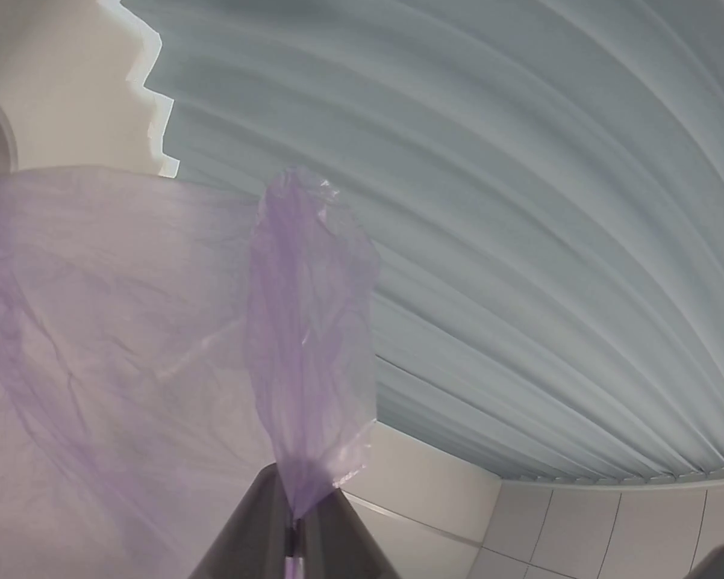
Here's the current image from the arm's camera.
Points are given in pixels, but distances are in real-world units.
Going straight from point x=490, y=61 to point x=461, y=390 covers 46.4 in.
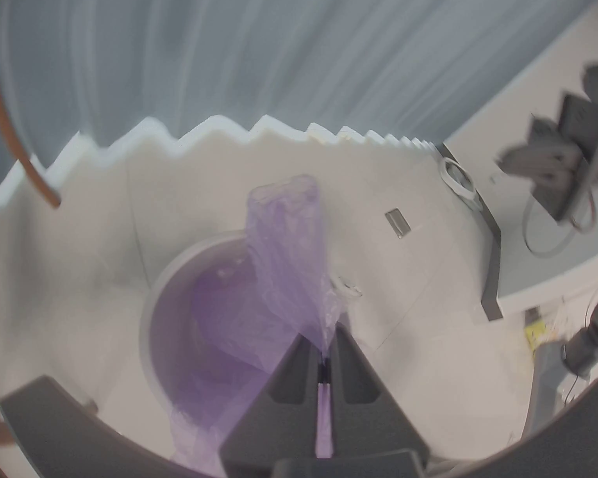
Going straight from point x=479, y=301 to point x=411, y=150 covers 42.2 in.
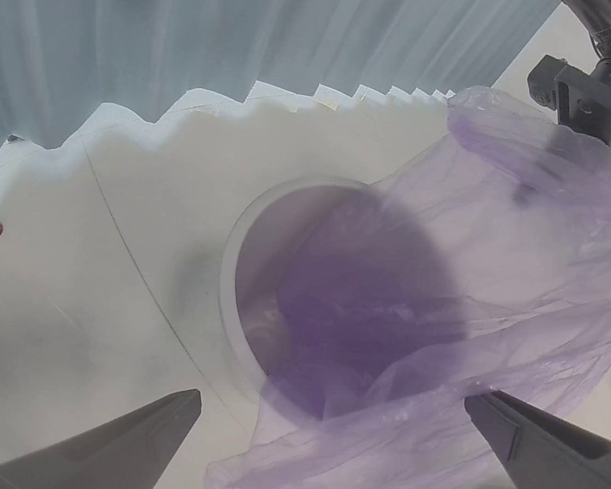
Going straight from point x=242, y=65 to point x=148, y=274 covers 18.8 in.
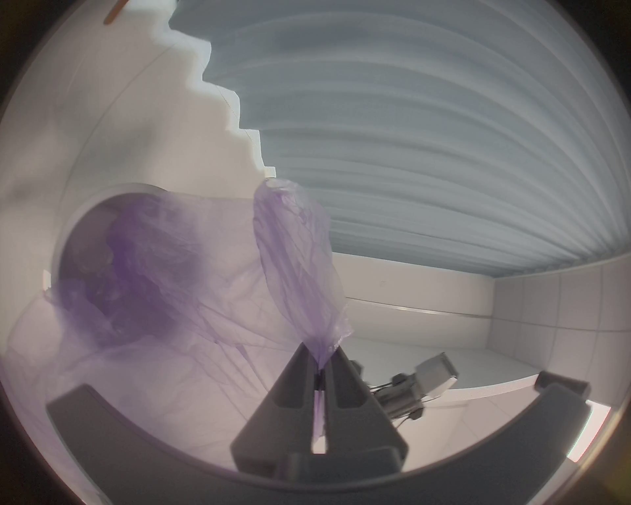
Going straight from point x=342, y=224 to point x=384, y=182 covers 22.6 in.
